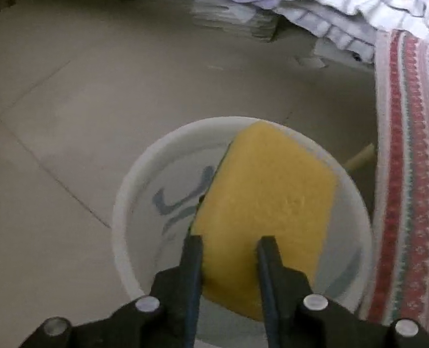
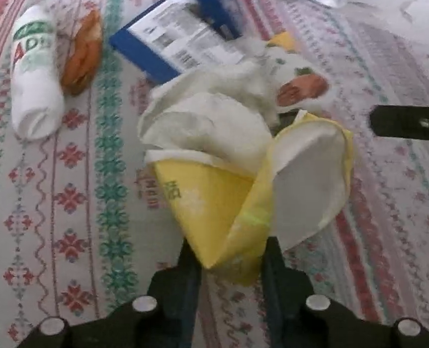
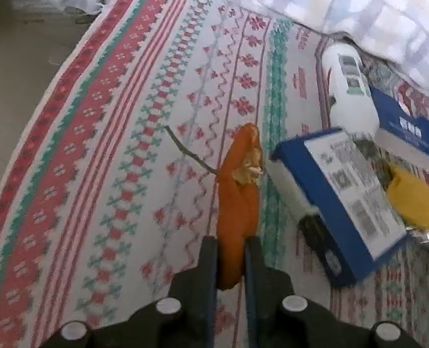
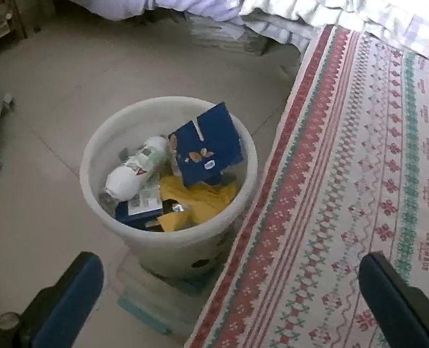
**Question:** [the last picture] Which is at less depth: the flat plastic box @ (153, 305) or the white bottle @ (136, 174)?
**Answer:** The white bottle.

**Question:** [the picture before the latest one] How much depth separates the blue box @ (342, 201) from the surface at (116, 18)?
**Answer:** 7.1cm.

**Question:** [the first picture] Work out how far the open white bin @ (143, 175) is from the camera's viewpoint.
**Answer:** 21.2cm.

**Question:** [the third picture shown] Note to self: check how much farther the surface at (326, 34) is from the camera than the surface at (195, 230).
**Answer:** 9.5cm.

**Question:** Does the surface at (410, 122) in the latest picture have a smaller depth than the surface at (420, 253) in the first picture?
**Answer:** No.

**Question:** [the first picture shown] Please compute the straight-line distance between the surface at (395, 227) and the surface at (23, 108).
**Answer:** 77.8cm.

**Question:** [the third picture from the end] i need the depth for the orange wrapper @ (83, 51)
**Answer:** 19.1cm.

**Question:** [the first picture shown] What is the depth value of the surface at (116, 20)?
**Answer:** 86.8cm.

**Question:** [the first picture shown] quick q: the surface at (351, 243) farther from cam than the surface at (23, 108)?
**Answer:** No.

